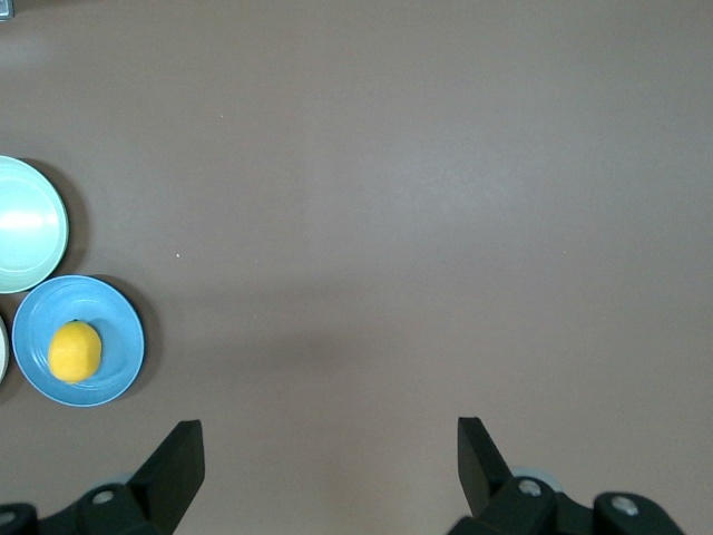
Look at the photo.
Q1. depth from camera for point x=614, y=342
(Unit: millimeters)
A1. That's 618 millimeters.

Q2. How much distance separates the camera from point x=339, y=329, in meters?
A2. Close to 0.635 meters.

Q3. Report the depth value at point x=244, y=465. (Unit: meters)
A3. Depth: 0.667 meters.

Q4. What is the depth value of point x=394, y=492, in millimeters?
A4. Roughly 661 millimeters.

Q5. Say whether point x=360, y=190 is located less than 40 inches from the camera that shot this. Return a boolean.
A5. true

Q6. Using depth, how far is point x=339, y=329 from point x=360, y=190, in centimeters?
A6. Estimated: 20.4 centimeters.

